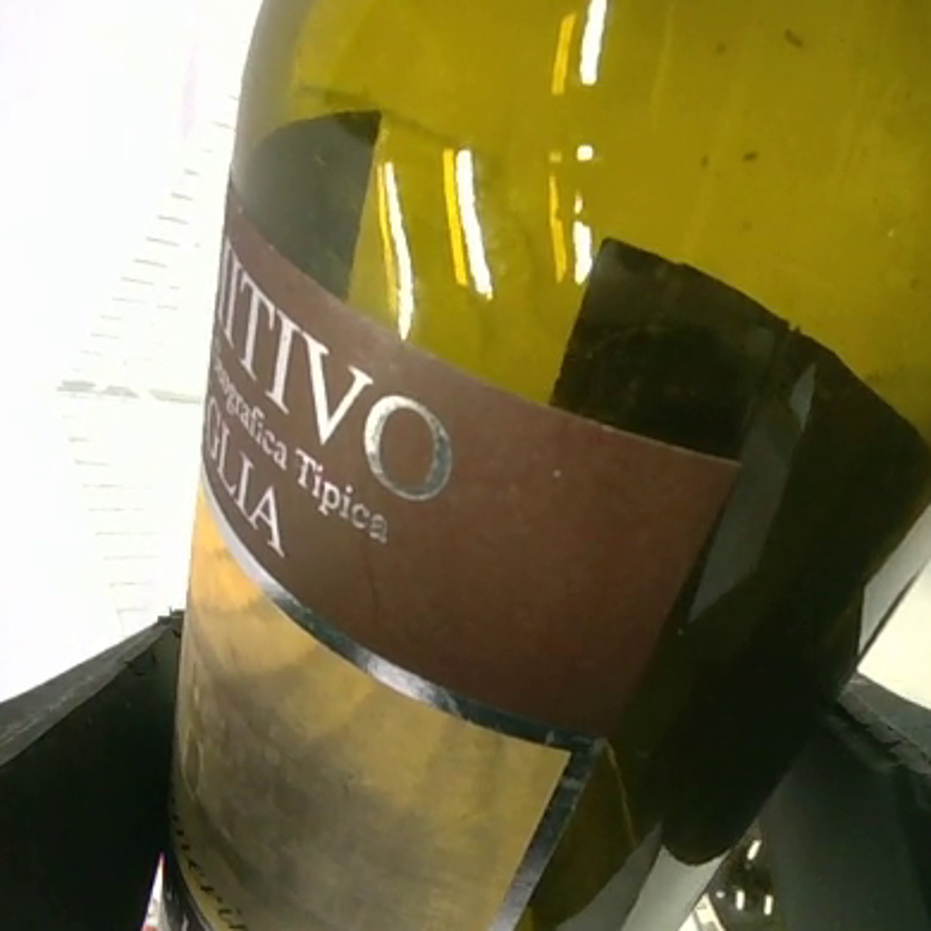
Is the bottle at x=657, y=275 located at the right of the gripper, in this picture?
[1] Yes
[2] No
1
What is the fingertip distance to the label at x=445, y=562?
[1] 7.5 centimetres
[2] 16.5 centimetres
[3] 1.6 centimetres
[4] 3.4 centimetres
1
